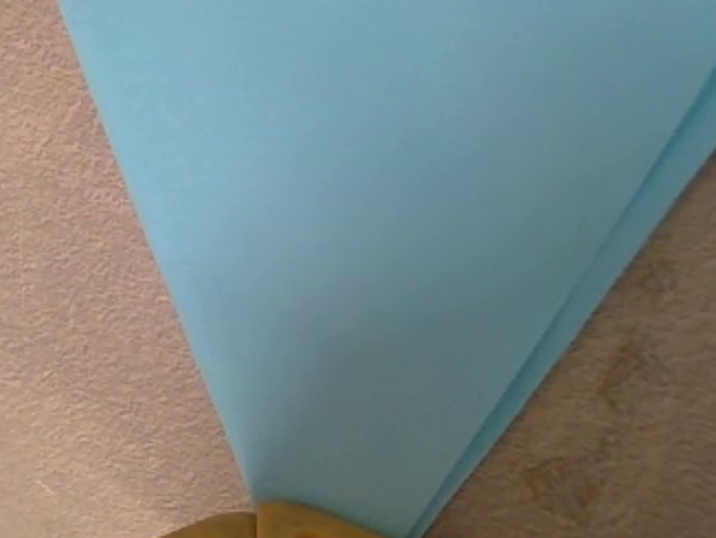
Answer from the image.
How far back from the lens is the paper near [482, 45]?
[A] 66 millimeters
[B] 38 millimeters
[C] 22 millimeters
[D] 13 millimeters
A
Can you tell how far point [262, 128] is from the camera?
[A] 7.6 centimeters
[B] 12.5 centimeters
A
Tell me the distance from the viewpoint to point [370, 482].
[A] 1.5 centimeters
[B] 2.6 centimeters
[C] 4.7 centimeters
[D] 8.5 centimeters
D
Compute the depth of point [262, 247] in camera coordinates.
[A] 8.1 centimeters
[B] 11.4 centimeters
A
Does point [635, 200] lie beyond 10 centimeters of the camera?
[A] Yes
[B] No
B
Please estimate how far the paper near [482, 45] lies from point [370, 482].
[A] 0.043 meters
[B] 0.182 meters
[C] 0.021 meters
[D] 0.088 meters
A
